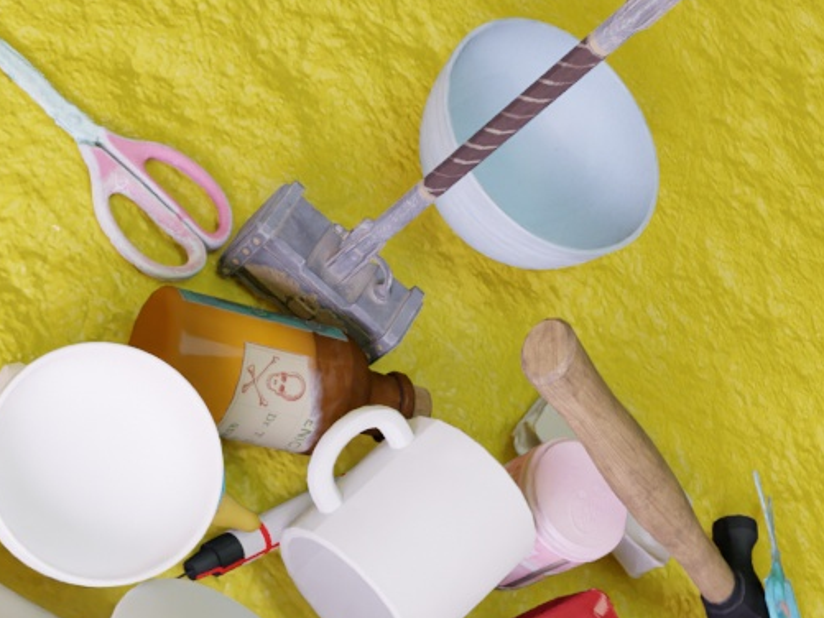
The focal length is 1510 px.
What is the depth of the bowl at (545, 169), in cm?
88.4
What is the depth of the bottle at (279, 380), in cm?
76.6
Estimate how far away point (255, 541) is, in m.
0.761
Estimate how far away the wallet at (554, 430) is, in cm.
87.9
